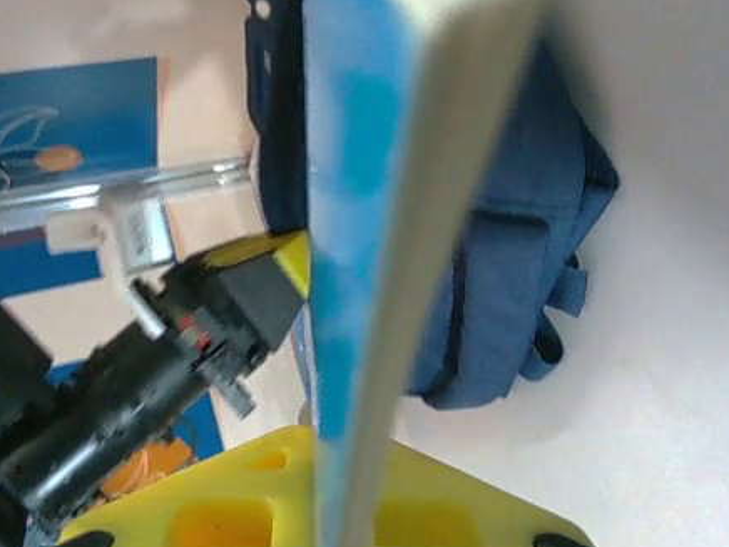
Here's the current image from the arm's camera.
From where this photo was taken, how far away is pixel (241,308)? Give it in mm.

I'd say 355 millimetres.

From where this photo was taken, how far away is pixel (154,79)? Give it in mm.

I'd say 761 millimetres.

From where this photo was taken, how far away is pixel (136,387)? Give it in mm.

I'd say 336 millimetres.

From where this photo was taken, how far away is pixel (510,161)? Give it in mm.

I'd say 300 millimetres.

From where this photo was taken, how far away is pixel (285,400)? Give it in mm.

I'd say 920 millimetres.

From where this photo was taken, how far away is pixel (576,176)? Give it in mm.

I'd say 299 millimetres.

